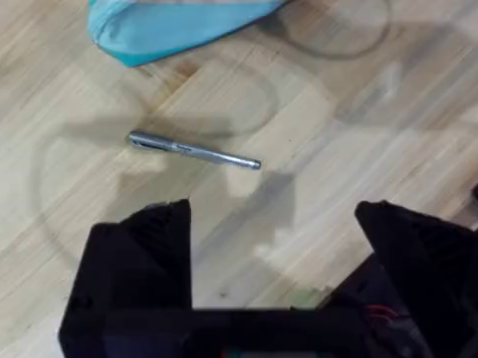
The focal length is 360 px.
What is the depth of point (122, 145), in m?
0.38
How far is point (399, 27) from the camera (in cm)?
40.0
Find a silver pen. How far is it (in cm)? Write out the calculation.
Pixel: (193, 152)
Endpoints: (127, 136), (261, 164)
Size in the image = sqrt((261 - 127)^2 + (164 - 136)^2) = 137 px
Actual size: about 14.4 cm
Depth = focal length * actual size / size in the image = 360 * 14.4 / 137 = 37.8 cm
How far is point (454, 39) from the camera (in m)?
0.41
